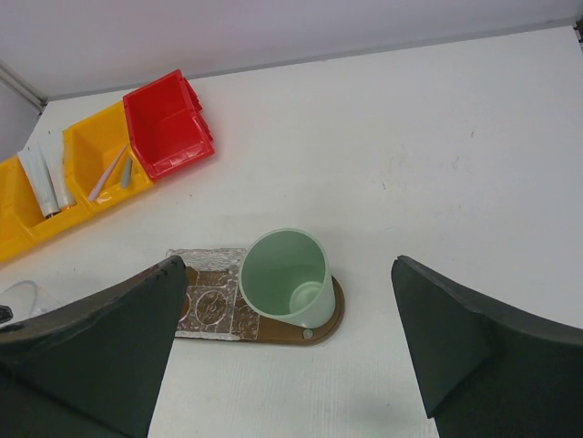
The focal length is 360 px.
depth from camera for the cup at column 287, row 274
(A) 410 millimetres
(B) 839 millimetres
(A) 410 millimetres
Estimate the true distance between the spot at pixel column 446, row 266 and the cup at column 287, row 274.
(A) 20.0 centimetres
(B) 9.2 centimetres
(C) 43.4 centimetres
(A) 20.0 centimetres
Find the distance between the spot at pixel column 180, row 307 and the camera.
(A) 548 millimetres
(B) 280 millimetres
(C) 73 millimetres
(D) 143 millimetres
(D) 143 millimetres
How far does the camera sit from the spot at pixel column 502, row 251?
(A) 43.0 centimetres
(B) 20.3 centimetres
(A) 43.0 centimetres
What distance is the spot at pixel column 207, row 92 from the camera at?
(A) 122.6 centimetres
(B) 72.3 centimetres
(B) 72.3 centimetres
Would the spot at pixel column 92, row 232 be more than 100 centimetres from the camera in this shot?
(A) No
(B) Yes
(A) No
